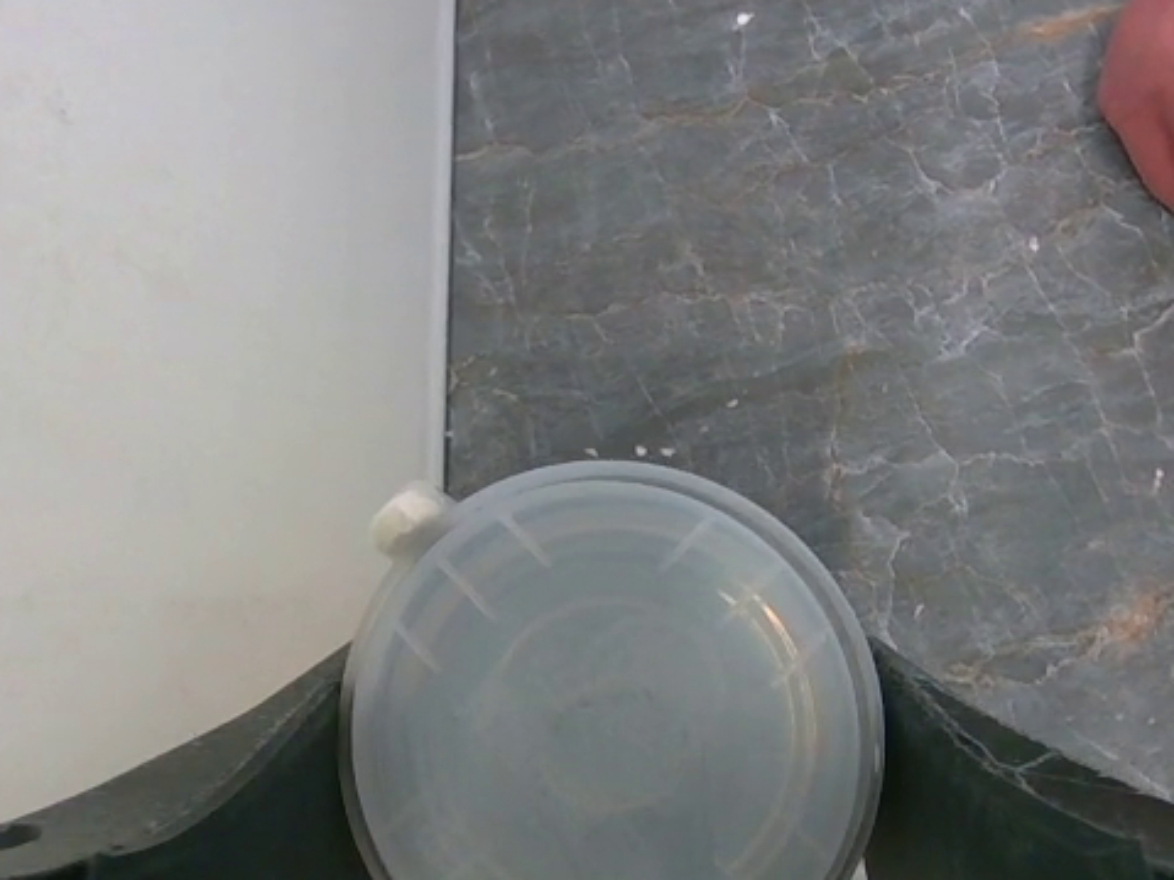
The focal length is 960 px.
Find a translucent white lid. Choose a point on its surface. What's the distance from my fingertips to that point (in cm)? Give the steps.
Where the fingertips would meet: at (617, 667), depth ~ 14.9 cm
Translucent white lid: at (616, 702), depth ~ 11.2 cm
Ahead = object depth - fingertip depth = 11.2 - 14.9 = -3.7 cm
Right of the fingertips ~ 0.0 cm
Down from the fingertips ~ 0.0 cm
Straight-line distance = sqrt(ahead**2 + right**2 + down**2) = sqrt((-3.7)**2 + 0.0**2 + 0.0**2) = 3.7 cm
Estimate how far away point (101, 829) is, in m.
0.079
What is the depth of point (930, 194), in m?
0.265
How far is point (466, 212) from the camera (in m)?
0.276
